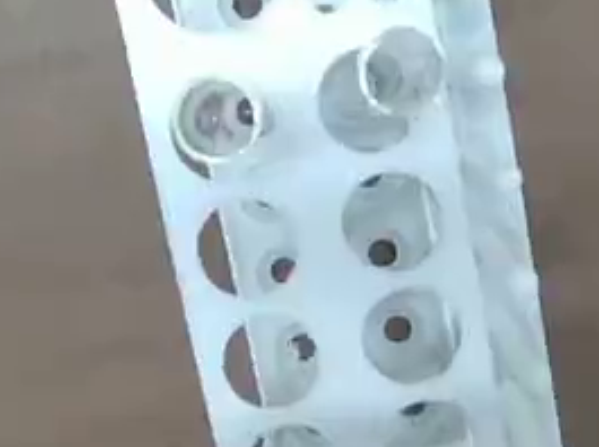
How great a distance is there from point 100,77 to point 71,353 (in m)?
0.098

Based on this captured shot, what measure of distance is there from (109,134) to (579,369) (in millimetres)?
184

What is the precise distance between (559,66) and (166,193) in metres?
0.156

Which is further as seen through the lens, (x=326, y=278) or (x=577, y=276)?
(x=577, y=276)

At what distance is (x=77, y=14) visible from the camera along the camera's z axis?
292 mm

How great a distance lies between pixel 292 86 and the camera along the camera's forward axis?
0.197 metres

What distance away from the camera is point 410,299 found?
0.208m

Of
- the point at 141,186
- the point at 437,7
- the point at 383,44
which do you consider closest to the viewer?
the point at 383,44

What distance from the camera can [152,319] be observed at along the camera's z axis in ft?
1.013

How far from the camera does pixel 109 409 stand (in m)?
0.315

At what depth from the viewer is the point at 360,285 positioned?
0.204 m

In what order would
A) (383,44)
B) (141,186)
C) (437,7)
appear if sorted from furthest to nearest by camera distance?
(141,186) → (437,7) → (383,44)

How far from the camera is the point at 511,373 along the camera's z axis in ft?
0.962

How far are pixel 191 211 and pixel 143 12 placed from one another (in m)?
0.046

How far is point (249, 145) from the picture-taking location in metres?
0.199

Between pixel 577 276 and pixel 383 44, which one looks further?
pixel 577 276

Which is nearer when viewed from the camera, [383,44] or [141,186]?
[383,44]

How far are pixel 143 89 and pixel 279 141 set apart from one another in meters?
0.033

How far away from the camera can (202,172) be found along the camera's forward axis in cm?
20.1

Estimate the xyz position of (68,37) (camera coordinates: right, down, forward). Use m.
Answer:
(-0.077, -0.062, 0.294)

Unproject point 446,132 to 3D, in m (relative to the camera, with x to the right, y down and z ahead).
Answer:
(0.033, -0.021, 0.199)

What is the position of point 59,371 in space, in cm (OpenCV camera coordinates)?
(-8.5, 5.3, 31.3)

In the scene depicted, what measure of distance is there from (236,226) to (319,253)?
3.67 inches
